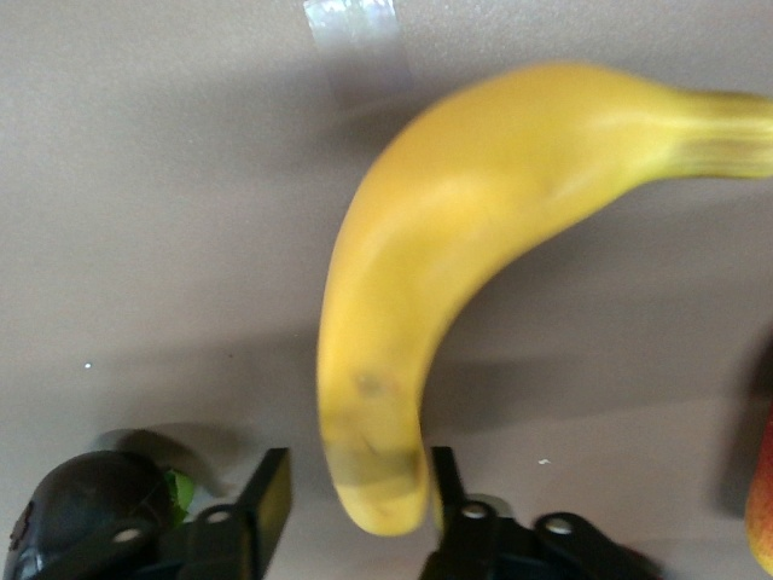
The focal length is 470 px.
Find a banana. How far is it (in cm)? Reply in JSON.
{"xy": [484, 206], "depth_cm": 10.2}
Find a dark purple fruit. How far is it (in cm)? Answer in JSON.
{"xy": [91, 509], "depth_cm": 17.1}
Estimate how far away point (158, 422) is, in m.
0.202
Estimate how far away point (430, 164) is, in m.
0.104
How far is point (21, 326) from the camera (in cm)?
18.3
